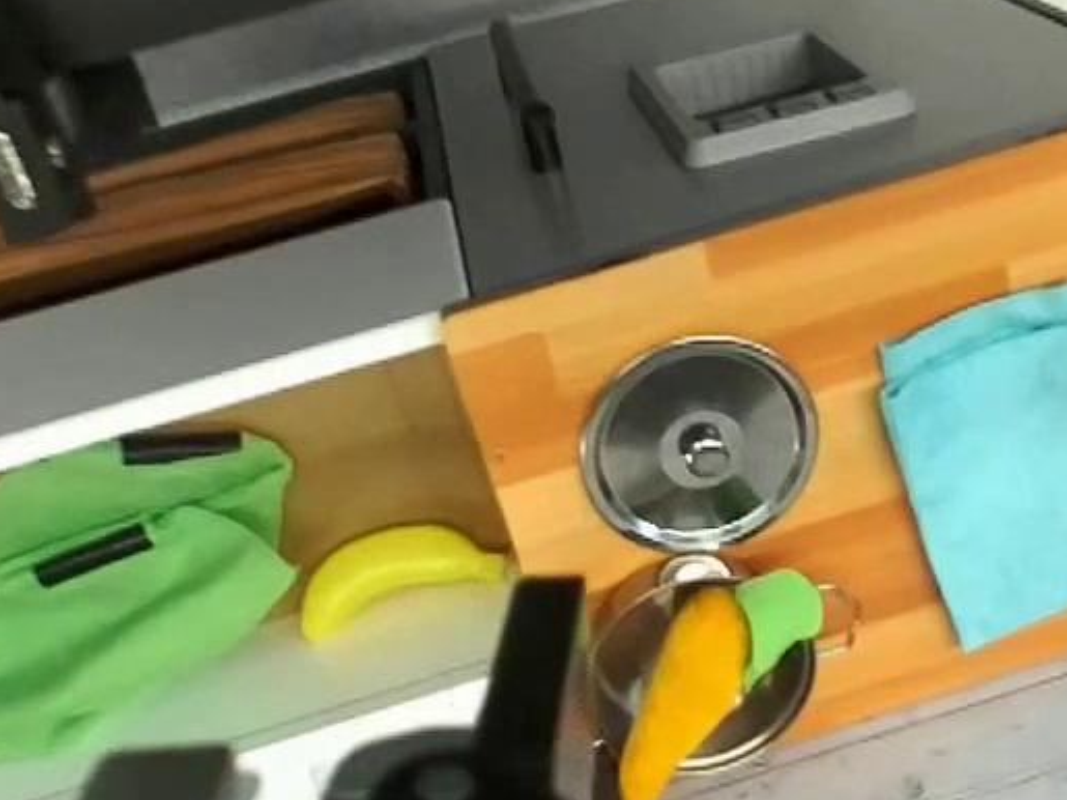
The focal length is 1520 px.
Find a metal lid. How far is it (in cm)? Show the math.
Pixel: (701, 423)
Opposite edges: (615, 528), (780, 362)
Apparent size = √((780 - 615)² + (528 - 362)²) = 234 px
True size ≈ 9.9 cm
Depth = focal length × true size / apparent size = 1520 × 9.9 / 234 = 64.3 cm
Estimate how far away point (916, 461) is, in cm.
65.1
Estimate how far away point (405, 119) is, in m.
0.934
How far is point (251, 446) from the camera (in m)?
0.669
